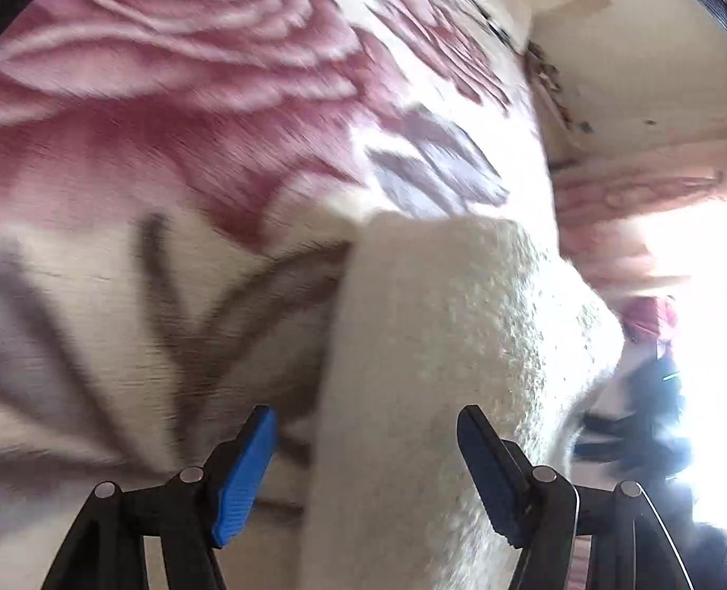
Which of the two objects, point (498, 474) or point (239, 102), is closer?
point (498, 474)

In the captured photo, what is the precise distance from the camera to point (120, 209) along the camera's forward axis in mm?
145

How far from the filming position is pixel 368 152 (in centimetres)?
28.1

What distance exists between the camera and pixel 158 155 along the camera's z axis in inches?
6.33

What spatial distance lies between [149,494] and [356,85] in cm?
35.6

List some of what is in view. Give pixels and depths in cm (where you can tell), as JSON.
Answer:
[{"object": "floral blanket", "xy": [151, 176], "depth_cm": 15.8}, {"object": "fluffy white garment", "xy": [446, 365]}]

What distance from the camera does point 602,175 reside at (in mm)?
1108

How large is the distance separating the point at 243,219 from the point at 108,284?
0.316 feet

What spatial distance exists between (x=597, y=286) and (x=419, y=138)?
3.657ft

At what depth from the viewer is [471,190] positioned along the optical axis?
392 millimetres

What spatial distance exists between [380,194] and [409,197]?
0.040 metres

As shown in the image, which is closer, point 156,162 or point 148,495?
point 148,495

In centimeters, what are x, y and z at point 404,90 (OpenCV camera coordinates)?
(5.1, -25.7, 34.0)

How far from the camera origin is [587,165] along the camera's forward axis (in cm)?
119.7

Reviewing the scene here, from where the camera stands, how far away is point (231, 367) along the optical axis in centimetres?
18.0

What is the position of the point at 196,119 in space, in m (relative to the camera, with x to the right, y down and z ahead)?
(-0.115, -0.125, 0.177)

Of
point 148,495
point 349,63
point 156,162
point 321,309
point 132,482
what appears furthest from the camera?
point 349,63

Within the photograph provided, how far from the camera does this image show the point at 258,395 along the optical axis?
0.618 ft
